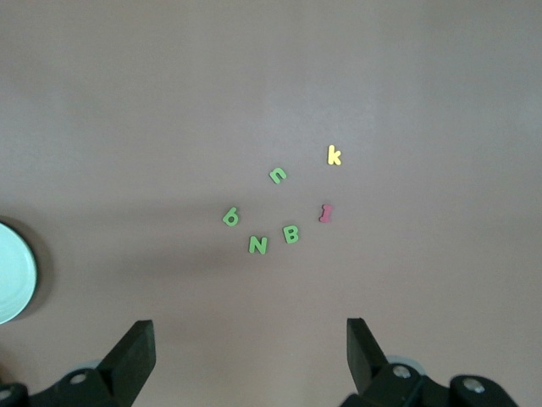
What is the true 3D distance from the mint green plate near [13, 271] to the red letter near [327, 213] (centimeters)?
57.2 centimeters
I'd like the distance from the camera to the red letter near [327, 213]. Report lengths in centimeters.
59.2 centimeters
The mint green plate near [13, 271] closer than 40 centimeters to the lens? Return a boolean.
false
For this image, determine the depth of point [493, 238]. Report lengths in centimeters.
62.0 centimeters
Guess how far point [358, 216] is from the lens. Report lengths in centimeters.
60.2 centimeters
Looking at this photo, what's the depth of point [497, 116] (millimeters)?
589 millimeters
